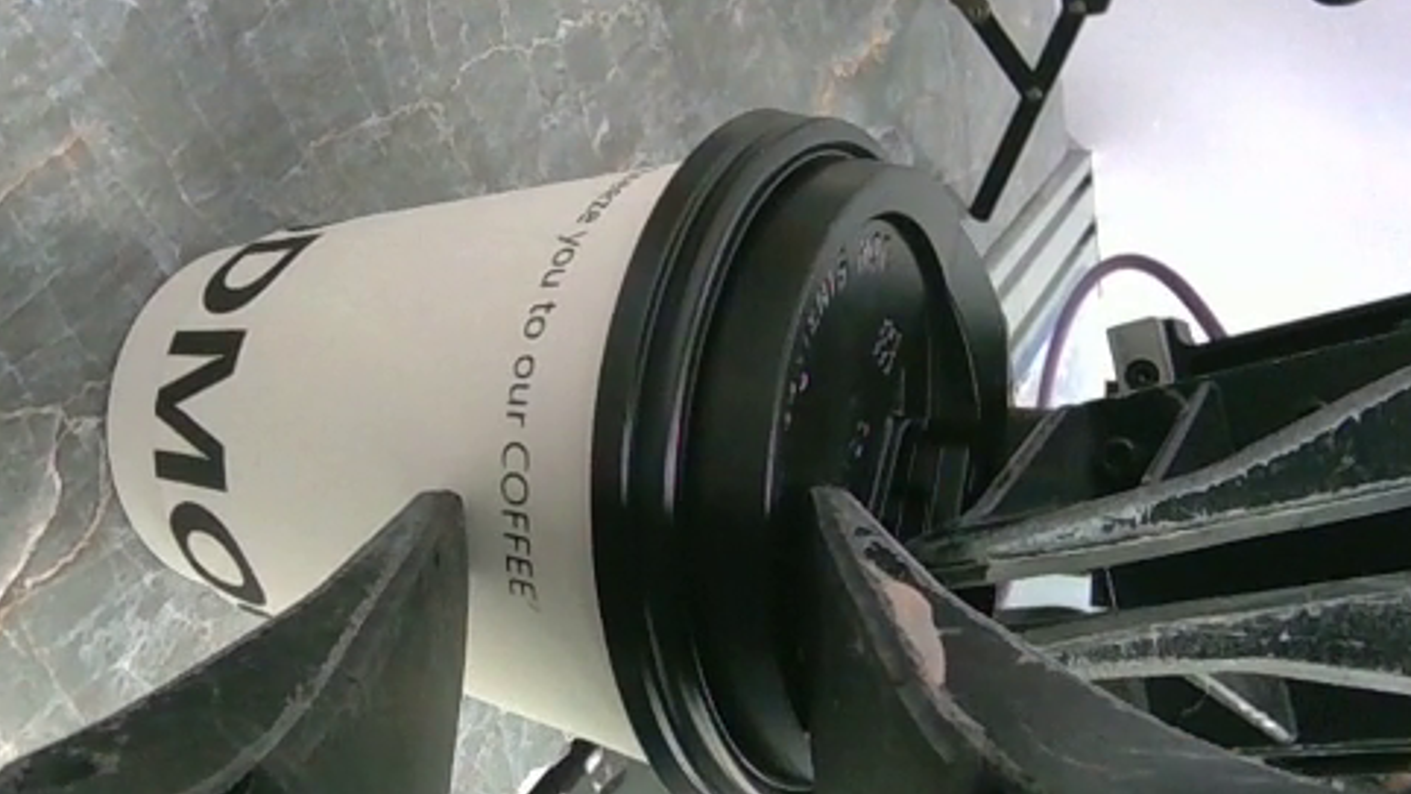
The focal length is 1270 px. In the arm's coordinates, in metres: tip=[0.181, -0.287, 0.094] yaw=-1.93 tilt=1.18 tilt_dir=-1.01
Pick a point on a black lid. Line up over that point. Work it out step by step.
Black lid: pixel (809, 314)
Where the gripper would land: (172, 469)
Gap right in the picture ≈ 0.007 m
Gap up in the picture ≈ 0.024 m
Picture right, in the arm's axes = (cos(yaw), sin(yaw)) = (cos(-1.93), sin(-1.93)) = (-0.352, -0.936)
Picture up, in the arm's axes = (-sin(yaw), cos(yaw)) = (0.936, -0.352)
Move = gap right × picture right + gap up × picture up = 0.007 × (-0.352, -0.936) + 0.024 × (0.936, -0.352) = (0.020, -0.015) m
Goal = tip + move = (0.181, -0.287) + (0.020, -0.015) = (0.201, -0.302) m
Distance to move = √(0.020² + (-0.015)²) = 0.025 m
Lined up already (within 0.02 m)? 0.025 ≥ 0.02, so no
